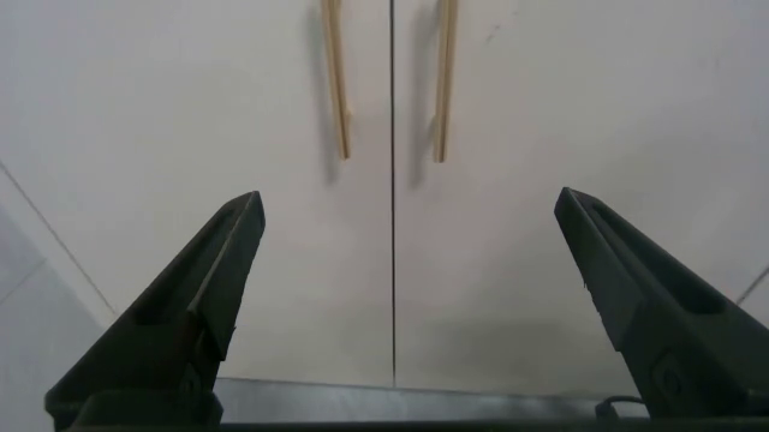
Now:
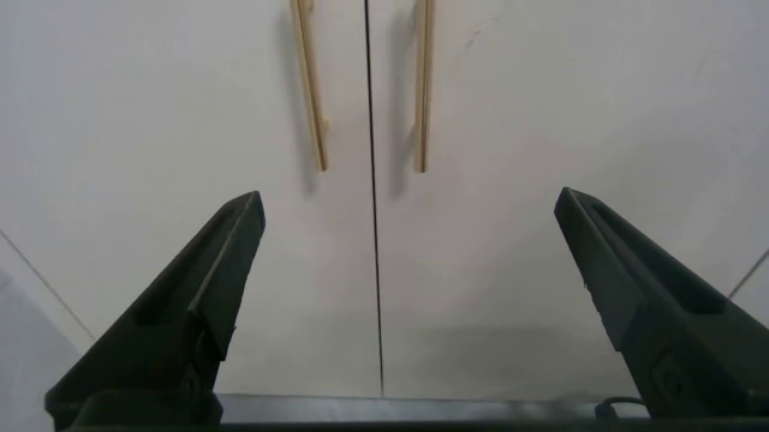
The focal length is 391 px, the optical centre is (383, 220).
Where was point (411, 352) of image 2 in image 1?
[422, 343]
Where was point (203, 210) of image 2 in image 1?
[228, 196]
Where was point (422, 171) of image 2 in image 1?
[441, 160]
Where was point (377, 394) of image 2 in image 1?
[389, 383]
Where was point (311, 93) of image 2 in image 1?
[337, 83]
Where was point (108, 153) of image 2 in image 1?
[141, 138]
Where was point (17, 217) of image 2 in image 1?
[53, 199]
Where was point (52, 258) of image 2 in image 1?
[82, 240]
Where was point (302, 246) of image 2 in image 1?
[320, 234]
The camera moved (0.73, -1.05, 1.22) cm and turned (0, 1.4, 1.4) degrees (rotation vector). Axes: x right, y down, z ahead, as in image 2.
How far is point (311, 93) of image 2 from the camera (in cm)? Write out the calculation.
Same point in image 1: (337, 83)
Lens distortion: small
Without the rotation = (337, 83) rotated by (0, -1.4, -1.4) degrees = (324, 84)
Shift in x = 324 - 311 = 13 px
Pixels from centre = 324 - 383 = -59 px
Depth = (focal length × move right - pixels from centre × move ahead) / shift = (391 × 0.73 - (-59) × 1.22) / 13 = (285.43 - (-71.98)) / 13 = 357.41 / 13 = 27.5 cm
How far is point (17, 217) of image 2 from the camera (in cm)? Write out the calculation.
Same point in image 1: (53, 199)
Lens distortion: too large to triangulate
Estimated depth ≈ 36.4 cm
